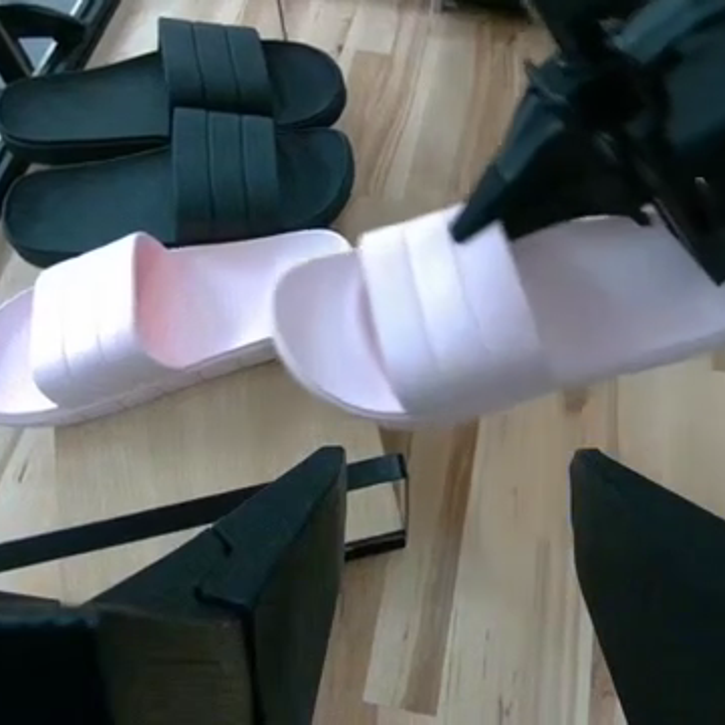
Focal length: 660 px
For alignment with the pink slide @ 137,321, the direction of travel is left.
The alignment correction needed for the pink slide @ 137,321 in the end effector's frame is 17.1 centimeters left and 5.0 centimeters down.
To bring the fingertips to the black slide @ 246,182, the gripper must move 11.8 centimeters left, 2.4 centimeters up and 34.6 centimeters forward.
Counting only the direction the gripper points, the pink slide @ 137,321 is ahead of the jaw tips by 27.3 centimeters.
